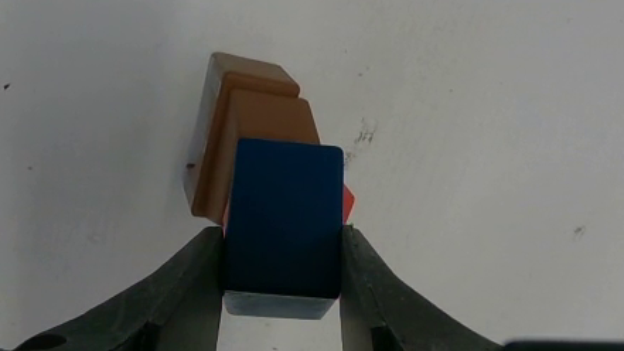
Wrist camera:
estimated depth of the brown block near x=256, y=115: 190mm.
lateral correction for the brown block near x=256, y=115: Left.
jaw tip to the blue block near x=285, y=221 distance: 10mm.
